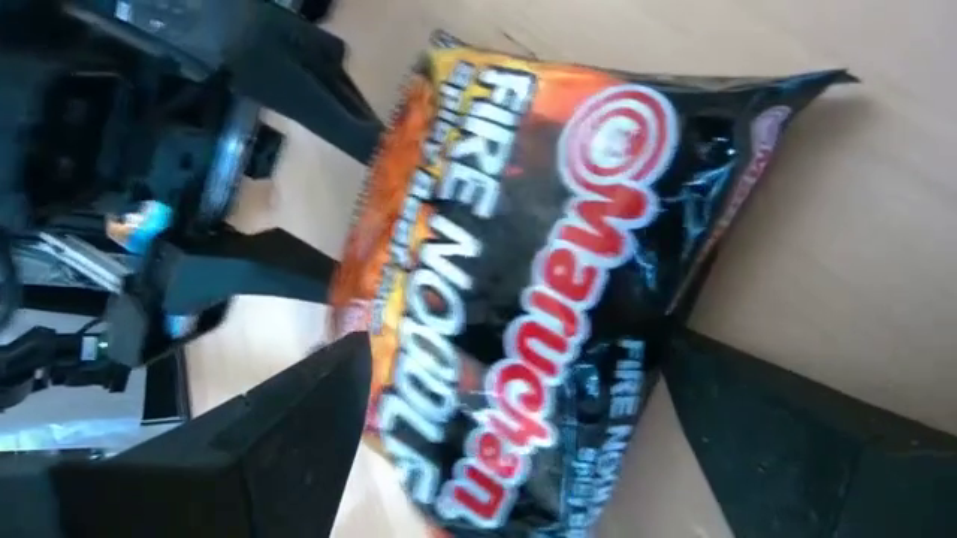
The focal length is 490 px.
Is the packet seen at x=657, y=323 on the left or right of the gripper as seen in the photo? Right.
